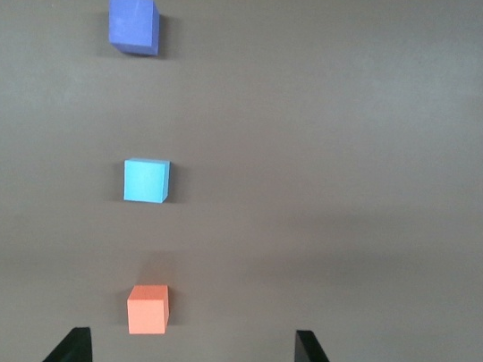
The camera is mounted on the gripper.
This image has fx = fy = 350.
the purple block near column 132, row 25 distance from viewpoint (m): 0.476
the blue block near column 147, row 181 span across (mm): 67
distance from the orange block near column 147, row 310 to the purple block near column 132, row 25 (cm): 43.5
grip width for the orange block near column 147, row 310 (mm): 68
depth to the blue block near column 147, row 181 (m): 0.525
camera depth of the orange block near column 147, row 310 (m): 0.575
